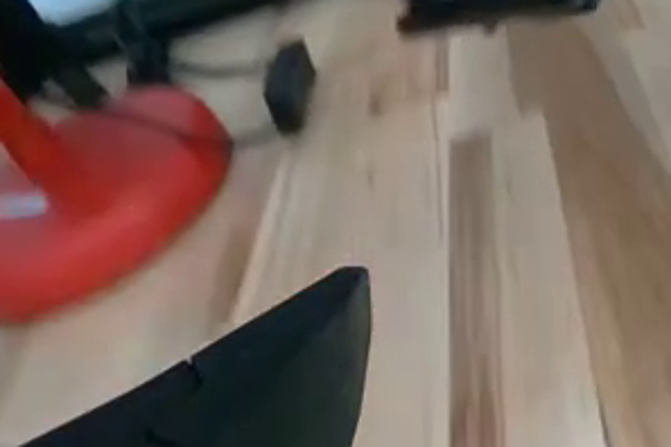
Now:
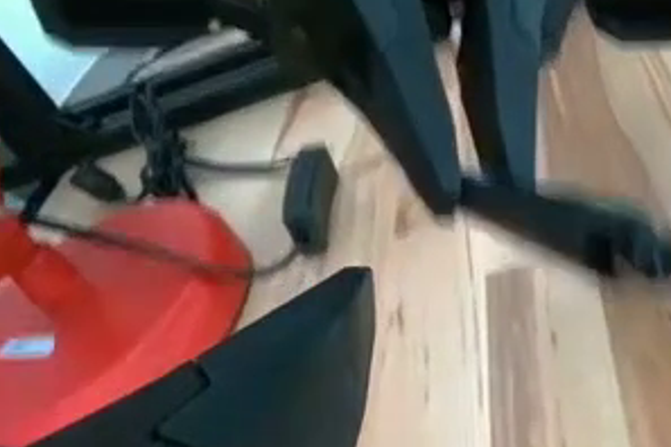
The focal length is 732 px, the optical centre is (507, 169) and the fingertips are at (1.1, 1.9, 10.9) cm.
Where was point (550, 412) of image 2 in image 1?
[501, 241]
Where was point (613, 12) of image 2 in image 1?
out of view
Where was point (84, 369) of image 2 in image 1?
[75, 223]
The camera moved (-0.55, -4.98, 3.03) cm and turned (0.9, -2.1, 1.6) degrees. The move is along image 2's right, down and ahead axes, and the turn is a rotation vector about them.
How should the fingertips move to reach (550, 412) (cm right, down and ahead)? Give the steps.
In image 1: (501, 241)
Lens distortion: small
Corrected for the turn = (501, 241) rotated by (-0.9, 2.1, -1.6) degrees = (530, 252)
Shift in y = 252 − 412 = -160 px
Pixels from centre = 252 − 169 = 83 px
Depth = (focal length × move down − pixels from centre × move ahead) ÷ shift = (732 × (-4.98) − 83 × 3.03) ÷ (-160) = (-3645.36 − 251.49) ÷ (-160) = -3896.85 ÷ (-160) = 24.4 cm
Right of the camera = (x − centre x) × depth ÷ focal length = (550 − 507) × 24.4 ÷ 732 = 1.4 cm
Down from the camera = (y − centre y) × depth ÷ focal length = (412 − 169) × 24.4 ÷ 732 = 8.1 cm
Offset = (right, down, depth) − fingertips = (1.4, 8.1, 24.4) − (1.1, 1.9, 10.9) = (0.3, 6.2, 13.5) cm
Is that point where the fingertips would close? no
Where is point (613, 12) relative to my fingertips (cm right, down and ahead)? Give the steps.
In image 1: out of view, so can't triangulate
Estimated depth ≈ 21.9 cm
Right of the camera = (x − centre x) × depth ÷ focal length = (613 − 507) × 21.9 ÷ 732 = 3.2 cm
Down from the camera = (y − centre y) × depth ÷ focal length = (12 − 169) × 21.9 ÷ 732 = -4.7 cm
Offset = (right, down, depth) − fingertips = (3.2, -4.7, 21.9) − (1.1, 1.9, 10.9) = (2.1, -6.6, 11.0) cm
Is that point where the fingertips would close? no
